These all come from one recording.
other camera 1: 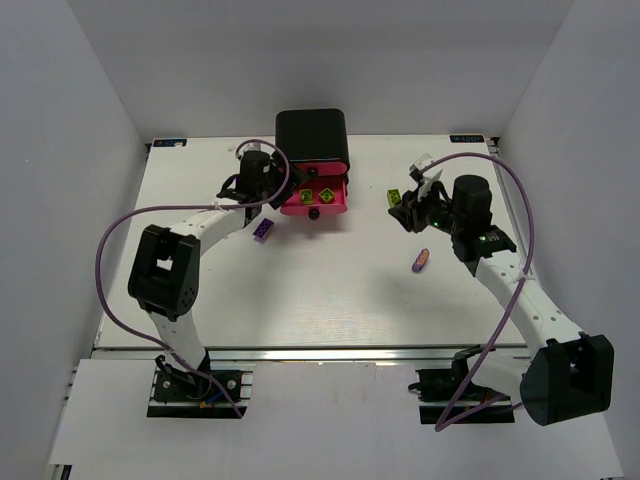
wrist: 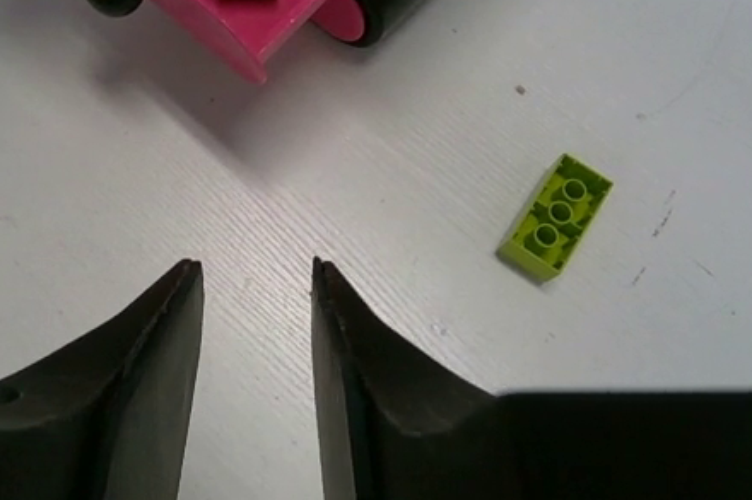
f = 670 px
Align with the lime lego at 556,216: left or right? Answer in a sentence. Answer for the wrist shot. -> For alignment with the lime lego at 556,216, the direction of travel is right.
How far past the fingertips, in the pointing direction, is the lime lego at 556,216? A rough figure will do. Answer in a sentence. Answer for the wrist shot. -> Looking down the gripper's axis, the fingertips are behind the lime lego at 556,216 by 0.15 m.
